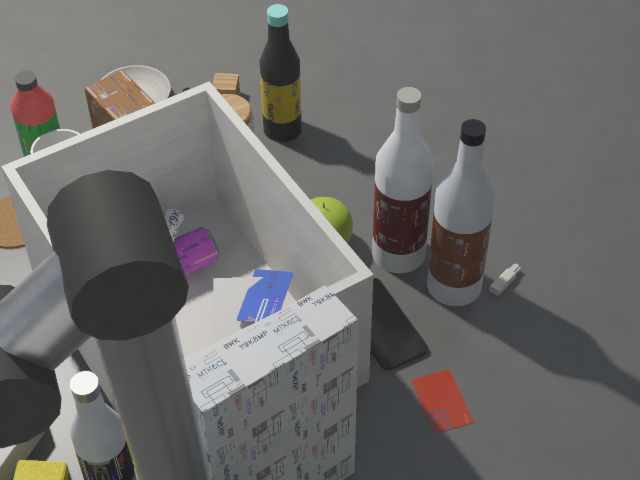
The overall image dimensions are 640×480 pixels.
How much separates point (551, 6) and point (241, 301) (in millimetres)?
870

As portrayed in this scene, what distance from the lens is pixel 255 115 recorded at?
1892 millimetres

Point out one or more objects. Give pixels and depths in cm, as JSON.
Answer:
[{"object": "bottle", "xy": [280, 80], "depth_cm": 175.7}]

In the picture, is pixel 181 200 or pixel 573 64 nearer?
pixel 181 200

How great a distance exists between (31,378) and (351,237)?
952 mm

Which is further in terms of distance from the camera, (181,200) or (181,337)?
(181,200)

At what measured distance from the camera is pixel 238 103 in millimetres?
1743

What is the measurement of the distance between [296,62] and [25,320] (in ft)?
3.318

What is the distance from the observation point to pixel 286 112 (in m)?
1.807

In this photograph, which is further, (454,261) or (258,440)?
(454,261)

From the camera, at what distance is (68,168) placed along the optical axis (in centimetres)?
156.2

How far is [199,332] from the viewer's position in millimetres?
1609

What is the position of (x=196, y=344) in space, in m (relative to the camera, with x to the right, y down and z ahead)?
(-0.165, 0.140, 1.596)

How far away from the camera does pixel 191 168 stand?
169.2cm

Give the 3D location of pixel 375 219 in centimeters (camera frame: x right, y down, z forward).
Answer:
(7.6, -2.8, 163.1)

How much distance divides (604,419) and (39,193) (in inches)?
30.92

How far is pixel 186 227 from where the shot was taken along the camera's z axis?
1734 millimetres

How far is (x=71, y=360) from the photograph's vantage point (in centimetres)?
158.4
